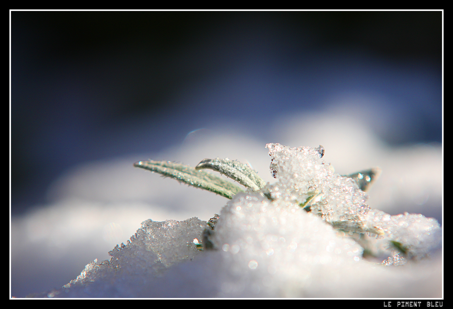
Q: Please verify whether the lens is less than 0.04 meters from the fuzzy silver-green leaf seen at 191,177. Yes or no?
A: No.
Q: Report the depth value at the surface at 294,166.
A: 0.067 meters.
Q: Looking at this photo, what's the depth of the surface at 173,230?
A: 0.075 meters.
